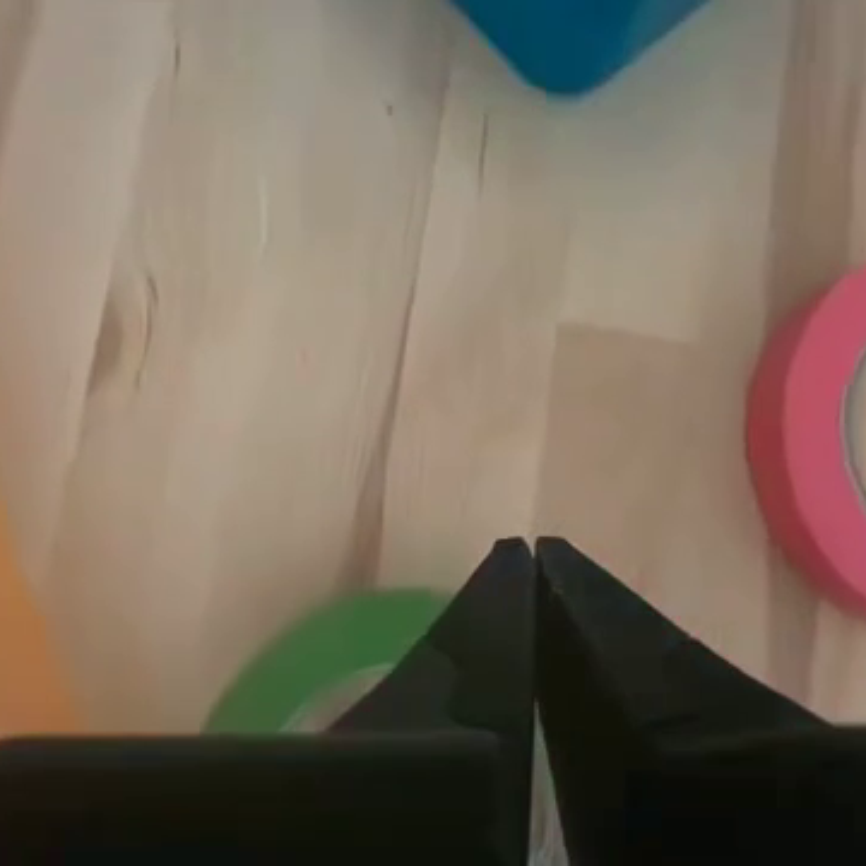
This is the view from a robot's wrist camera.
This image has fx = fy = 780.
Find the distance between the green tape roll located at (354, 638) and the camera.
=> 21.8cm
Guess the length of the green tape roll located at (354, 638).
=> 7.4cm
